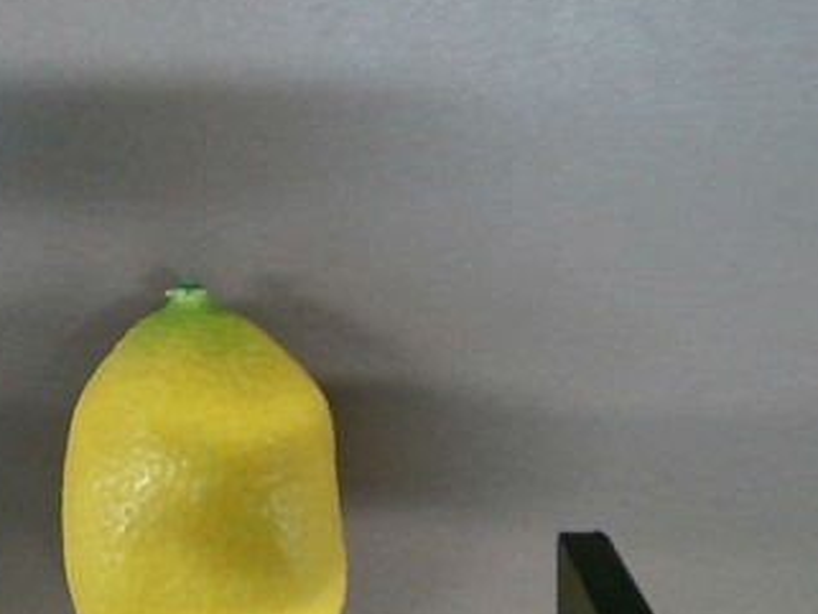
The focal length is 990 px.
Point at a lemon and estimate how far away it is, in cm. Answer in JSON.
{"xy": [205, 505], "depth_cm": 18.9}
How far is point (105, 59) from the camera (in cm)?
22.9
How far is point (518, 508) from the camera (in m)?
0.244
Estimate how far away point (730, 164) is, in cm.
23.2
